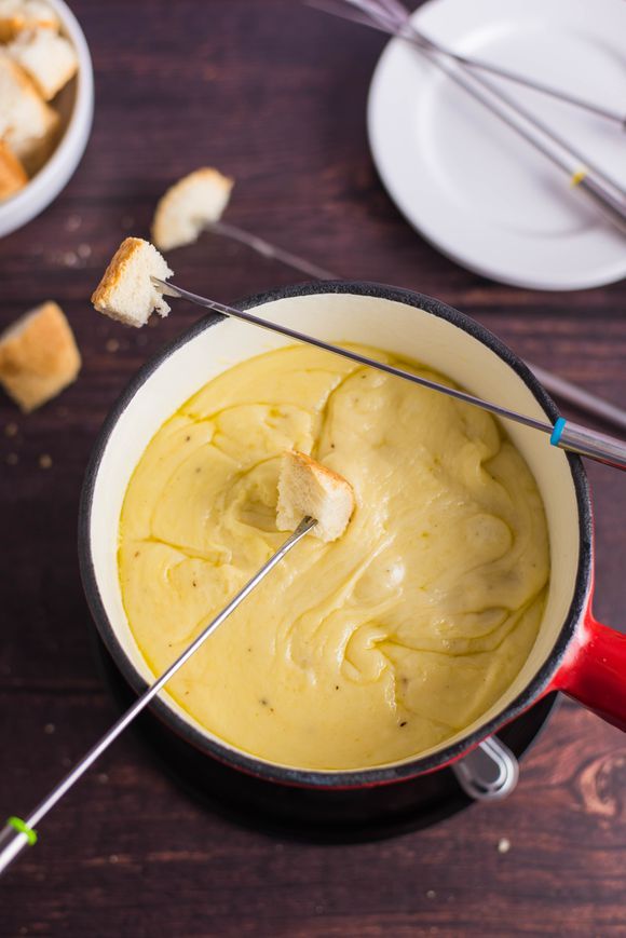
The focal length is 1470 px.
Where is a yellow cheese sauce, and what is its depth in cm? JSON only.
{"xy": [349, 596], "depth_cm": 57.0}
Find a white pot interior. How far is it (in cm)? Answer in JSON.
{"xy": [339, 328], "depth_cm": 58.5}
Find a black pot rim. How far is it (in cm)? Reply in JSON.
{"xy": [367, 773], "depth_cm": 51.1}
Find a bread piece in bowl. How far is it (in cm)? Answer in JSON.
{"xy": [313, 497], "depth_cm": 54.3}
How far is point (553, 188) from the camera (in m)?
0.729
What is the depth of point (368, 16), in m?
0.754
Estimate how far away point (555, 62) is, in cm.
74.8
